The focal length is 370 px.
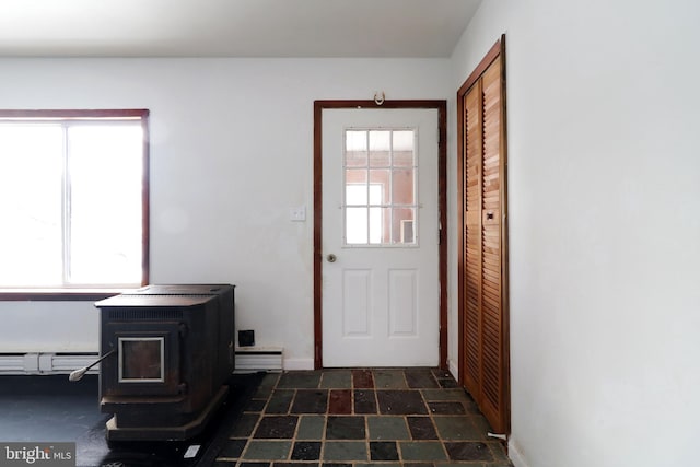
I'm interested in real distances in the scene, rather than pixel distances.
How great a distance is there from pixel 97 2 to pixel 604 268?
2.95 meters

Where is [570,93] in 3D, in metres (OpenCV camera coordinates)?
(0.81, -0.51, 1.36)

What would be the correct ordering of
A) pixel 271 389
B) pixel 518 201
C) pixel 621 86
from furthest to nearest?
pixel 271 389 > pixel 518 201 > pixel 621 86

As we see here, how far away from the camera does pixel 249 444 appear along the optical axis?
1979mm

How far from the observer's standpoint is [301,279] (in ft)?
9.77

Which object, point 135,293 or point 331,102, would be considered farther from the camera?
point 331,102

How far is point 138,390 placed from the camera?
204cm

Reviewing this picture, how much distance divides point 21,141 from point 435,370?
3840 millimetres

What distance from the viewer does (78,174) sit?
3.04m

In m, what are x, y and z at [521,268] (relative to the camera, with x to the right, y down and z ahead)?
(0.81, 0.17, 1.76)

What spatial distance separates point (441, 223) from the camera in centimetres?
295

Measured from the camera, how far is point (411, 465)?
1.80 metres

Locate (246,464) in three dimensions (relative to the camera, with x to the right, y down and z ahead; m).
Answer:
(-0.51, 1.13, 1.82)

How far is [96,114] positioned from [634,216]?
11.6 ft

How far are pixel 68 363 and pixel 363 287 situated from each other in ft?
7.79

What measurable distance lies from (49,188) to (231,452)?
263 cm

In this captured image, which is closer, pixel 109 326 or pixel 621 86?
pixel 621 86

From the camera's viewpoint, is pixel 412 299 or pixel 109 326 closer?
pixel 109 326

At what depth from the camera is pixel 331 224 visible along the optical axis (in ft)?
9.76

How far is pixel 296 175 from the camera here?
2.97 metres

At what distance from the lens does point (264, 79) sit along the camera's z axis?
2.96 m

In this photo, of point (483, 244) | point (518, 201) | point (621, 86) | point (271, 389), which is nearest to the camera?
point (621, 86)

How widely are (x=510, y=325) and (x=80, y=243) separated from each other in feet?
10.7
